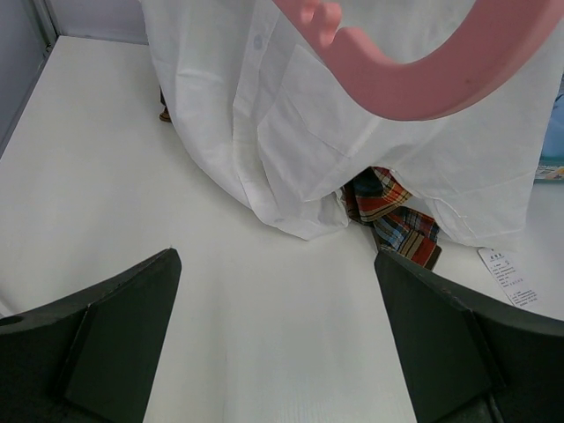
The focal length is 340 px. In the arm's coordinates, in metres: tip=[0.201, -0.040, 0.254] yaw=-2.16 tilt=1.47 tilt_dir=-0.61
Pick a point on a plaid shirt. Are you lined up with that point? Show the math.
Plaid shirt: at (374, 197)
Going straight down, the gripper lands at: (239, 368)
Error right in the image: about 0.144 m
Error up in the image: about 0.184 m
Image right, in the arm's axes = (cos(yaw), sin(yaw)) = (cos(-2.16), sin(-2.16)) = (-0.556, -0.831)
Image up, in the arm's axes = (-sin(yaw), cos(yaw)) = (0.831, -0.556)
Move = error right * image right + error up * image up = 0.144 * (-0.556, -0.831) + 0.184 * (0.831, -0.556) = (0.073, -0.222) m
Goal = tip + move = (0.201, -0.040) + (0.073, -0.222) = (0.274, -0.262) m
Length of the move = sqrt(0.073^2 + (-0.222)^2) = 0.234 m
Lined up (within 0.02 m)? 0.234 >= 0.02, so no
